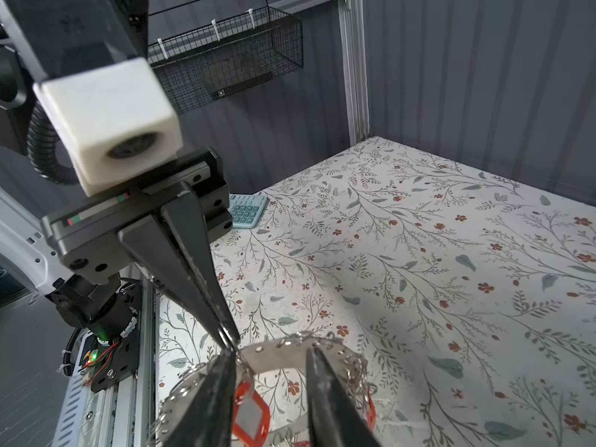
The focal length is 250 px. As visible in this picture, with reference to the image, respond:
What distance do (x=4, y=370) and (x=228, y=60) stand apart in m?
0.753

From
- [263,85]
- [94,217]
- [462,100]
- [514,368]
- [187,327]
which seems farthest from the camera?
[263,85]

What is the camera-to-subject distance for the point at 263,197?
66.4cm

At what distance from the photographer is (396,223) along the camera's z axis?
50.0cm

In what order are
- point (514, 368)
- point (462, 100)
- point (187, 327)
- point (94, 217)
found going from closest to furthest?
point (94, 217) → point (514, 368) → point (187, 327) → point (462, 100)

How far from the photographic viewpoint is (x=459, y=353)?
31.8 cm

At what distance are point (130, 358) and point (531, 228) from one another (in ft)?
2.160

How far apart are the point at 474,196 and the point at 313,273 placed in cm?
33.9

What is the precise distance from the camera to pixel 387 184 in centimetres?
60.1

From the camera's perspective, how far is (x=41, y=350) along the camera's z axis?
43.5cm

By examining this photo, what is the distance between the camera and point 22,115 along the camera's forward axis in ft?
0.509

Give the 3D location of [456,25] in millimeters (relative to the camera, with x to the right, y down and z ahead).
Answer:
(301, -357, 509)

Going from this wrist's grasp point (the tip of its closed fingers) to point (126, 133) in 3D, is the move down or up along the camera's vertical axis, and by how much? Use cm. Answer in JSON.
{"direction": "up", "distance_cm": 7.3}

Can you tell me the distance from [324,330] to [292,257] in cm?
15.3

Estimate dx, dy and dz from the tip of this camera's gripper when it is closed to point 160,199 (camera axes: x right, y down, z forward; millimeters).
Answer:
(-64, -61, 35)

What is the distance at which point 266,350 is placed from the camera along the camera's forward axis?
13.2 cm

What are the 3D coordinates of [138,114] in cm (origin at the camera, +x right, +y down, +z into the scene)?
(-4.7, -3.0, 6.8)

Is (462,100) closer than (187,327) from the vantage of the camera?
No

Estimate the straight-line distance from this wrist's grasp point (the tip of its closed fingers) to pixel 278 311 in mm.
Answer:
322

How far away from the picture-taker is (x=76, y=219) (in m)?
0.115

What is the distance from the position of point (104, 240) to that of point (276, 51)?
64.2cm

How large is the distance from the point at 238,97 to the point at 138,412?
644 millimetres

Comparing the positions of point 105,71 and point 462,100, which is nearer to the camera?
point 105,71

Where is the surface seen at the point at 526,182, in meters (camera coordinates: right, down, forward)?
(0.435, -0.075, 0.532)

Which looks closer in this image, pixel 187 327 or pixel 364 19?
pixel 187 327

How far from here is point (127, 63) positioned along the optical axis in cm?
6.8

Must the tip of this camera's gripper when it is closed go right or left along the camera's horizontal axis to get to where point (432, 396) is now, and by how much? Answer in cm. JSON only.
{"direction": "right", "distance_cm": 15.4}
